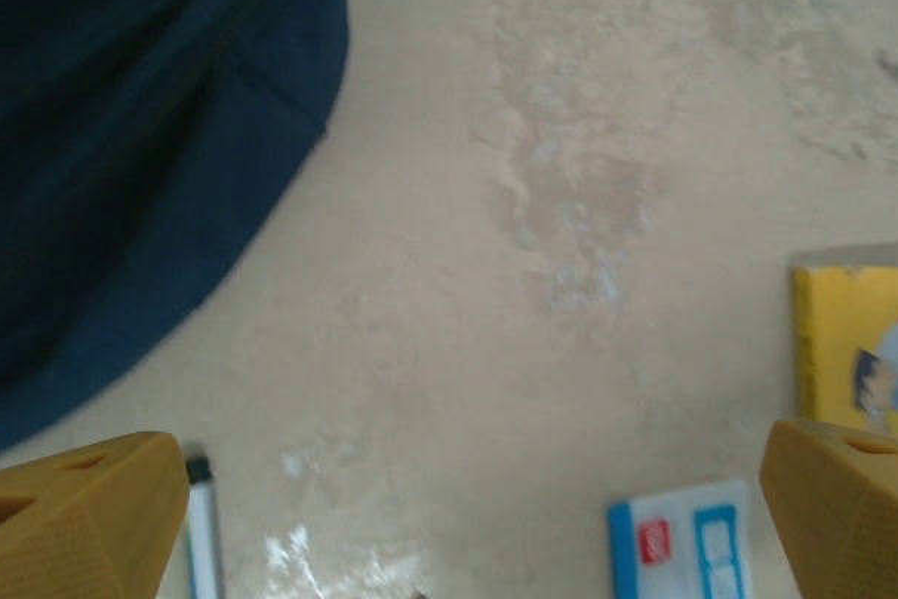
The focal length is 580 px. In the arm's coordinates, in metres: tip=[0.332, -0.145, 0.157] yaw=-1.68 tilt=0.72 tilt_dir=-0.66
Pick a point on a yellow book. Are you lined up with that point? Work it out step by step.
Yellow book: pixel (869, 347)
Going straight down, the gripper lands at: (313, 374)
Gap right in the image ≈ 0.312 m
Gap up in the image ≈ 0.008 m
Image right, in the arm's axes = (cos(yaw), sin(yaw)) = (cos(-1.68), sin(-1.68)) = (-0.109, -0.994)
Image up, in the arm's axes = (-sin(yaw), cos(yaw)) = (0.994, -0.109)
Move = gap right × image right + gap up × image up = 0.312 × (-0.109, -0.994) + 0.008 × (0.994, -0.109) = (-0.026, -0.311) m
New position = tip + move = (0.332, -0.145) + (-0.026, -0.311) = (0.306, -0.456) m
Length of the move = √((-0.026)² + (-0.311)²) = 0.312 m
Lined up (within 0.02 m)? 0.312 ≥ 0.02, so no
